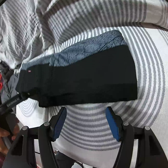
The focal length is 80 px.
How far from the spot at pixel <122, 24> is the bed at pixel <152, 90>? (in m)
0.211 meters

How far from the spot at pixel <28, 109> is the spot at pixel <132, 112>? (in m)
0.409 meters

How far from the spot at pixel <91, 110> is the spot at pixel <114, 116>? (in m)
0.089 meters

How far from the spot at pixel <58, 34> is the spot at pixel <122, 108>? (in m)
0.304 meters

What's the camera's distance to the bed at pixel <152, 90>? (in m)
0.115 meters

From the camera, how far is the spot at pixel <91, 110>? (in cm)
16.9 centimeters

